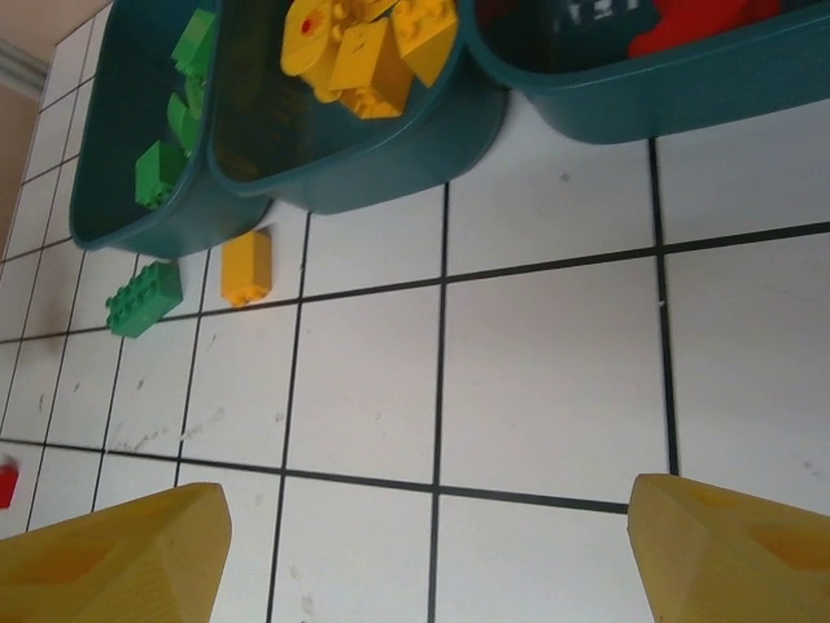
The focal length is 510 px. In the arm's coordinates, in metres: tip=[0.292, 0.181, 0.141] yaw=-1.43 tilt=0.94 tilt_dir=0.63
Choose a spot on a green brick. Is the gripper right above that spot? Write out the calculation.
Green brick: pixel (139, 304)
Spot straight below the gripper: (606, 495)
Offset right in the image ≈ -0.306 m
Offset up in the image ≈ 0.134 m
Image right, in the arm's axes = (cos(yaw), sin(yaw)) = (cos(-1.43), sin(-1.43)) = (0.140, -0.990)
Image up, in the arm's axes = (-sin(yaw), cos(yaw)) = (0.990, 0.140)
Move = offset right × image right + offset up × image up = -0.306 × (0.140, -0.990) + 0.134 × (0.990, 0.140) = (0.090, 0.322) m
New position = tip + move = (0.292, 0.181) + (0.090, 0.322) = (0.382, 0.503) m
Length of the move = √(0.090² + 0.322²) = 0.334 m
Lined up (within 0.02 m)? 0.334 ≥ 0.02, so no
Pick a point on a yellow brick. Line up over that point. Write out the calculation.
Yellow brick: pixel (247, 256)
Spot straight below the gripper: (606, 495)
Offset right in the image ≈ -0.198 m
Offset up in the image ≈ 0.145 m
Image right, in the arm's axes = (cos(yaw), sin(yaw)) = (cos(-1.43), sin(-1.43)) = (0.140, -0.990)
Image up, in the arm's axes = (-sin(yaw), cos(yaw)) = (0.990, 0.140)
Move = offset right × image right + offset up × image up = -0.198 × (0.140, -0.990) + 0.145 × (0.990, 0.140) = (0.116, 0.216) m
New position = tip + move = (0.292, 0.181) + (0.116, 0.216) = (0.408, 0.397) m
Length of the move = √(0.116² + 0.216²) = 0.245 m
Lined up already (within 0.02 m)? 0.245 ≥ 0.02, so no
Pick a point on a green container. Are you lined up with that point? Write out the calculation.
Green container: pixel (601, 96)
Spot straight below the gripper: (606, 495)
Offset right in the image ≈ 0.030 m
Offset up in the image ≈ 0.128 m
Image right, in the arm's axes = (cos(yaw), sin(yaw)) = (cos(-1.43), sin(-1.43)) = (0.140, -0.990)
Image up, in the arm's axes = (-sin(yaw), cos(yaw)) = (0.990, 0.140)
Move = offset right × image right + offset up × image up = 0.030 × (0.140, -0.990) + 0.128 × (0.990, 0.140) = (0.131, -0.012) m
New position = tip + move = (0.292, 0.181) + (0.131, -0.012) = (0.423, 0.169) m
Length of the move = √(0.131² + (-0.012)²) = 0.132 m
Lined up (within 0.02 m)? 0.132 ≥ 0.02, so no
